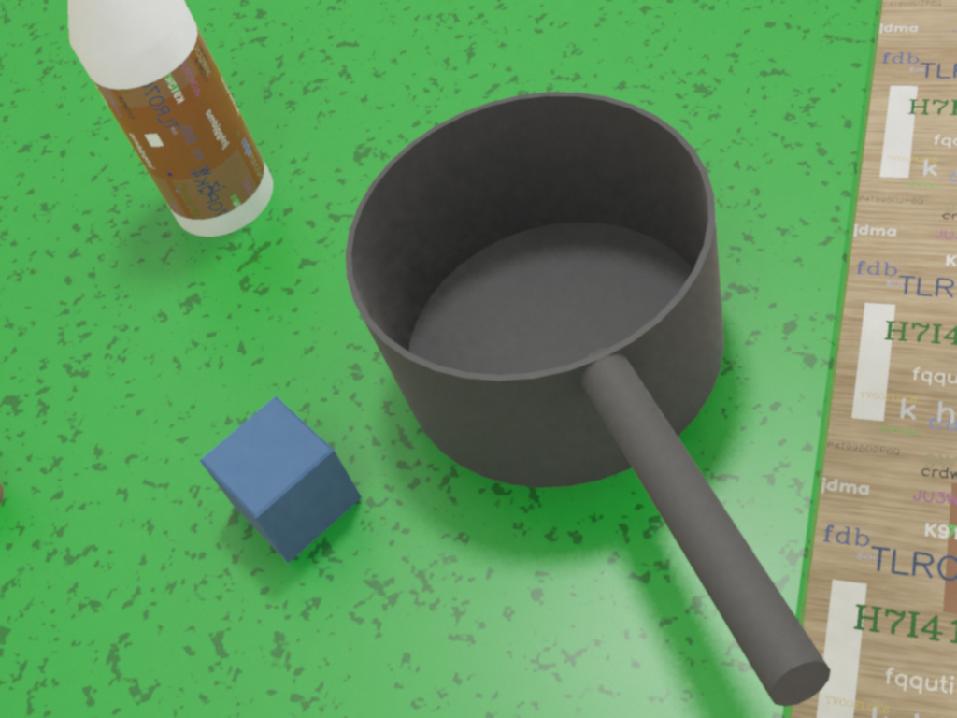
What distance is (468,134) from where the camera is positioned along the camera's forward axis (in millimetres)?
657

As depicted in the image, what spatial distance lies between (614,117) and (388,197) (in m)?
0.116

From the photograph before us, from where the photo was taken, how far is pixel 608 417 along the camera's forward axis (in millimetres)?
529

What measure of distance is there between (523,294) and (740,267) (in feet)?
0.369

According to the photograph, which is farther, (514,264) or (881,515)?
(881,515)

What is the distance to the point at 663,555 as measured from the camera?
23.35 inches

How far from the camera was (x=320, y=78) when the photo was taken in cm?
83.5

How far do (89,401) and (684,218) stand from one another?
335 millimetres

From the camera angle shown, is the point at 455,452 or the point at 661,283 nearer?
the point at 455,452

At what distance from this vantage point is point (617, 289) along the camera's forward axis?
0.681 m

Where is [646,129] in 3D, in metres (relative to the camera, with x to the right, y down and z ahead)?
(0.080, -0.109, 0.628)

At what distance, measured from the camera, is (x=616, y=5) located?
32.03 inches

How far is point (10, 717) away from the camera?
0.618 meters

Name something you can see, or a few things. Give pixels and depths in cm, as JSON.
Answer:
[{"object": "block", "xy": [281, 478], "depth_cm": 60.5}]

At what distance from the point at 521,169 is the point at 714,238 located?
14.0 cm

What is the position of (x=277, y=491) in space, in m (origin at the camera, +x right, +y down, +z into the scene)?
(-0.092, 0.060, 0.601)

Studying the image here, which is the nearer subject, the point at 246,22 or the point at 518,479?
the point at 518,479

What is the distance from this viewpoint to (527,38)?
81.4 centimetres
